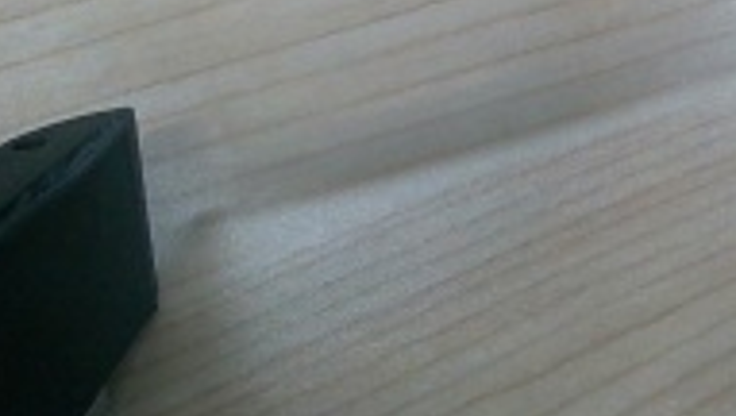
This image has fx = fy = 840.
depth from camera for point (545, 213)
No need to be exact. Tell me briefly.
Roughly 102 mm from the viewpoint.
Estimate the distance that separates point (283, 75) and point (263, 121). No need to be exact. Tell me briefly.
They're about 7 mm apart.
how far away is point (317, 44) from the camera in this shot
No need to be exact. Tell me briefly.
Around 113 mm.
Is the gap between the camera and point (344, 40) smaller than 200 mm? Return a boolean.
true
